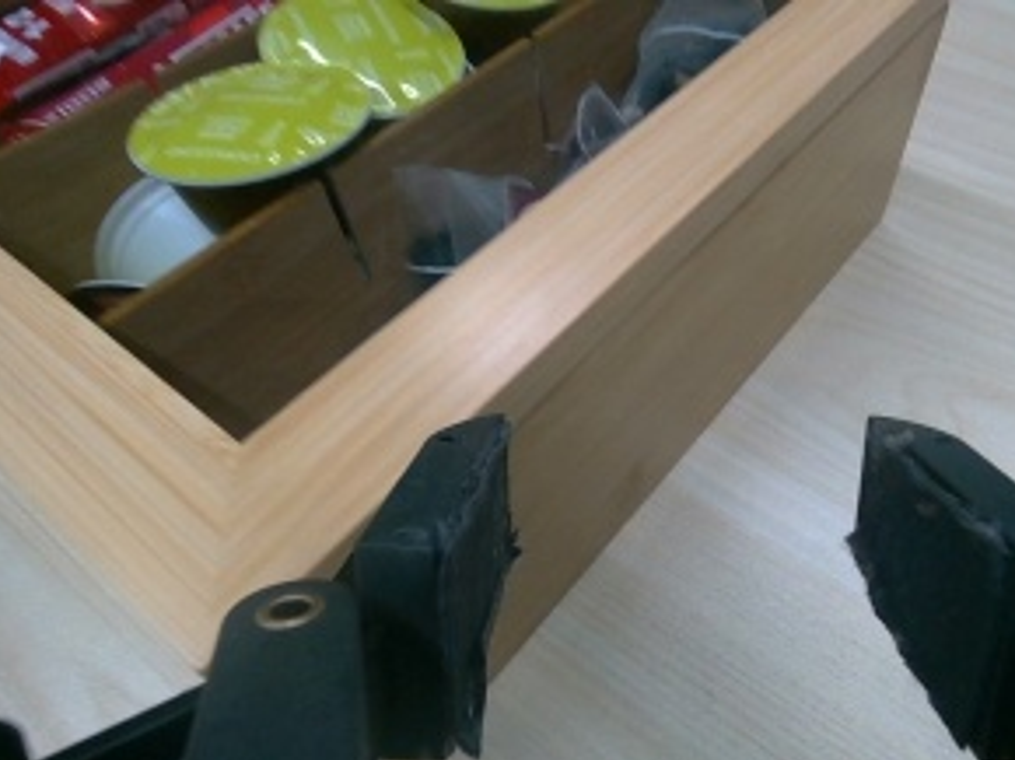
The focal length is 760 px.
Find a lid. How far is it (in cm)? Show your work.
Position in the image: (257, 120)
Edge pixels: (134, 124), (365, 124)
Size in the image = 365 - 134 = 231 px
Real size: about 5.4 cm
Depth = focal length * real size / size in the image = 760 * 5.4 / 231 = 17.8 cm
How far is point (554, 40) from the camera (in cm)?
20.2
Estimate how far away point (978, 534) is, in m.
0.072
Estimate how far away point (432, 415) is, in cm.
11.2
